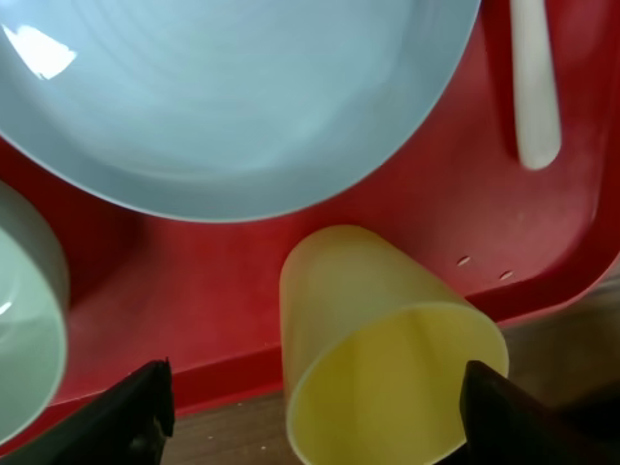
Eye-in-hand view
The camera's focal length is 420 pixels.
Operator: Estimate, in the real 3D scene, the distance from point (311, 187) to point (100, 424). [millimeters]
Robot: roughly 132 millimeters
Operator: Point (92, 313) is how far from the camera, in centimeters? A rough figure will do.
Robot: roughly 19 centimeters
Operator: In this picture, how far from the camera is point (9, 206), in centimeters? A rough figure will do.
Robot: roughly 15 centimeters
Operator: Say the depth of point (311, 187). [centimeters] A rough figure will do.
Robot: roughly 18 centimeters
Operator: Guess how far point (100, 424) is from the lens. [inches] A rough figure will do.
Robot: roughly 3 inches
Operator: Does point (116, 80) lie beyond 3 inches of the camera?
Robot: yes
